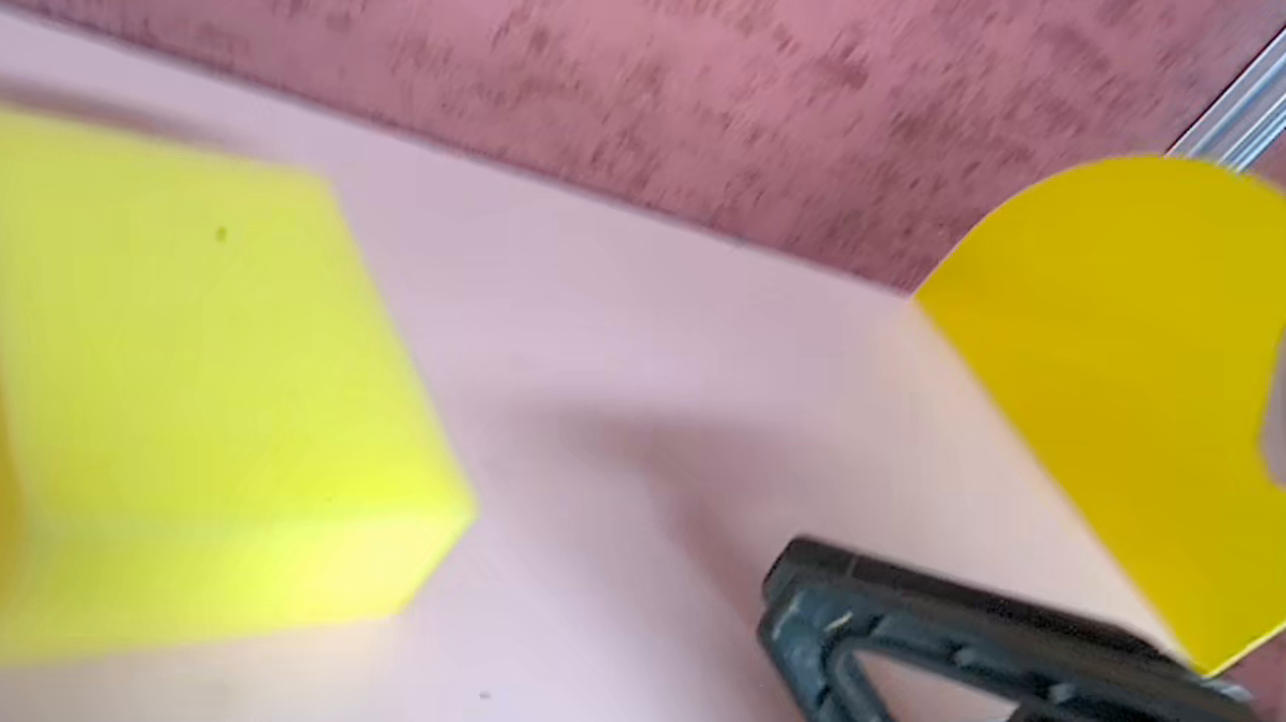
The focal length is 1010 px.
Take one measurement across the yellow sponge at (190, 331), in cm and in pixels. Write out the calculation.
True size ≈ 8.6 cm
Opposite edges: (168, 144), (227, 634)
Apparent size = √((227 - 168)² + (634 - 144)²) = 494 px
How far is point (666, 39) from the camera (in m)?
0.453
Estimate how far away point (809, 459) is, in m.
0.322
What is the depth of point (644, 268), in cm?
34.8
